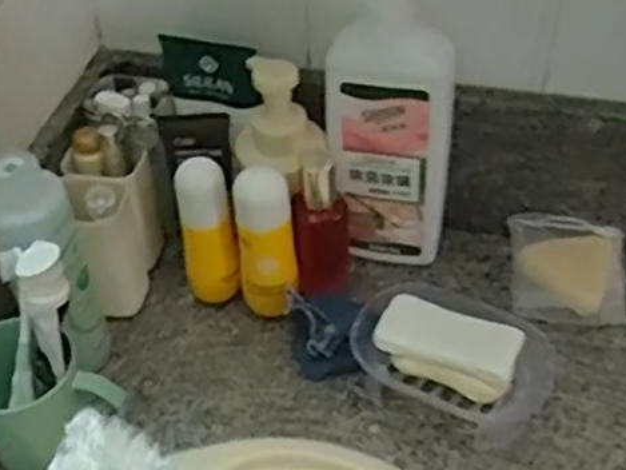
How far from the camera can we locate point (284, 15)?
737mm

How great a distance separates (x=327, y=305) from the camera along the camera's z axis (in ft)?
2.496

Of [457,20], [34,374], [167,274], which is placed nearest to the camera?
[34,374]

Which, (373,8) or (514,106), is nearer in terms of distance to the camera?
(373,8)

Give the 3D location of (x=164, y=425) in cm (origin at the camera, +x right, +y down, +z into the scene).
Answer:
(-11.7, 15.0, 70.2)

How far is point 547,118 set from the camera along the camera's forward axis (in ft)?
2.389

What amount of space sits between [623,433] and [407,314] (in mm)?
184

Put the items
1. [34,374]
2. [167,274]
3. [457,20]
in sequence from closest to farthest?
1. [34,374]
2. [457,20]
3. [167,274]

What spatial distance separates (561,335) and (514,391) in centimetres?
9.3

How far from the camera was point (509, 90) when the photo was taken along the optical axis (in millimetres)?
741

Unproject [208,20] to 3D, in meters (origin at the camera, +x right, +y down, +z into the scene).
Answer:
(-0.089, -0.183, 0.761)

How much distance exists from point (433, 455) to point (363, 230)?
8.12 inches

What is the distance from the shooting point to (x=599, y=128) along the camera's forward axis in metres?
0.723

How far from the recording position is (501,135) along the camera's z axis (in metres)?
0.753

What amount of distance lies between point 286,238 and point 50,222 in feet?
0.619

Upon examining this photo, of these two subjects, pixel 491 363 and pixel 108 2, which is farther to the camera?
pixel 108 2

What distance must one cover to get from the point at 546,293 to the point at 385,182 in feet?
0.547

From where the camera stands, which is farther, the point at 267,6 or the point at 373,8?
the point at 267,6

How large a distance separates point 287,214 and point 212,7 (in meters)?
0.195

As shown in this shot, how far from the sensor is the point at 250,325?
30.37 inches

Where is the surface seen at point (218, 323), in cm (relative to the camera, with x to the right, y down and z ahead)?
(-8.3, 7.7, 77.6)

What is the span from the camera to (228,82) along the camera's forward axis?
73.9cm

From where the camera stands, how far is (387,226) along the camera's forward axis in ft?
2.554
